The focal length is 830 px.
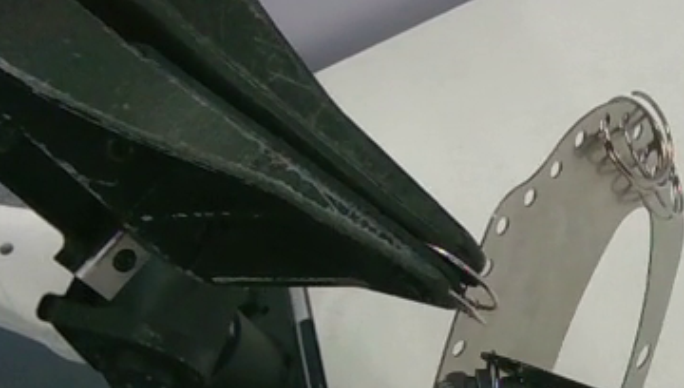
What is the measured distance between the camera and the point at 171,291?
413mm

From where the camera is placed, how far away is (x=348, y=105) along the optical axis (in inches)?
25.63

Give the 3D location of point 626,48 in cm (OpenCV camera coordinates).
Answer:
(19.8, -10.3, 56.4)

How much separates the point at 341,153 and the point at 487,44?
487mm

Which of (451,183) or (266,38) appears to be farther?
(451,183)

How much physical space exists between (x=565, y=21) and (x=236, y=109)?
487 mm

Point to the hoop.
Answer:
(555, 227)

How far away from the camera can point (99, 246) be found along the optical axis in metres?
0.213

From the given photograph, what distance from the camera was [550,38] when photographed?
60.4 centimetres

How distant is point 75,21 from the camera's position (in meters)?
0.164

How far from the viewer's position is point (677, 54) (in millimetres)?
540

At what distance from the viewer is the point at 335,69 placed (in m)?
0.685

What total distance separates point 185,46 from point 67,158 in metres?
0.038

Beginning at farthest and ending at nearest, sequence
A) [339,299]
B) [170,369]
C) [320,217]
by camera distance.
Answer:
[339,299] > [170,369] > [320,217]

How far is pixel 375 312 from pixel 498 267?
360 mm

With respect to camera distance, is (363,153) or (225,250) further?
(225,250)

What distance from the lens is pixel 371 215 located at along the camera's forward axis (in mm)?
164

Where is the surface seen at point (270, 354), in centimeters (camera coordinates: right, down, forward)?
(-4.0, 9.3, 48.6)
